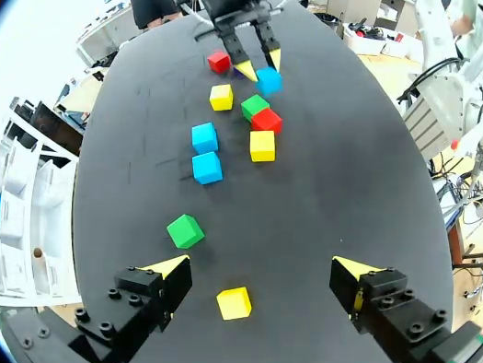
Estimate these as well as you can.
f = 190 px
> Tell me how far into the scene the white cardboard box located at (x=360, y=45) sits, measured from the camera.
roughly 125.4 cm
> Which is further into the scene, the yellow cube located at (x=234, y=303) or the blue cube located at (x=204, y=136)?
the blue cube
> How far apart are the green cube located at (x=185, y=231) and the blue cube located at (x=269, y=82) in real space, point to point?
roughly 23.2 cm
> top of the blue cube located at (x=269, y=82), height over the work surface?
roughly 5.0 cm
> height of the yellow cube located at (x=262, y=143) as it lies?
roughly 3.0 cm
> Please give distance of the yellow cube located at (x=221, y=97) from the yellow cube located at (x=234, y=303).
roughly 27.7 cm
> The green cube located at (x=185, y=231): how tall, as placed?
roughly 2.9 cm
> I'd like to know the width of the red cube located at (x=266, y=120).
roughly 4.0 cm
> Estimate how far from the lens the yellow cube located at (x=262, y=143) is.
roughly 23.6 cm
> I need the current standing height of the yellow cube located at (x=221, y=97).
roughly 3.1 cm
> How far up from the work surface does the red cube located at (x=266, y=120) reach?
roughly 3.0 cm
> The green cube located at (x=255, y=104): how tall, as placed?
roughly 3.0 cm
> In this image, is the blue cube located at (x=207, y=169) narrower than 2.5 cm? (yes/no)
no
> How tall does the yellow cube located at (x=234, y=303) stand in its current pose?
roughly 3.1 cm
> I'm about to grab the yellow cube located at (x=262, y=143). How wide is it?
roughly 3.0 cm
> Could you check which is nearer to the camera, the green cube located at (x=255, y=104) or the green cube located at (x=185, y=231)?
the green cube located at (x=185, y=231)
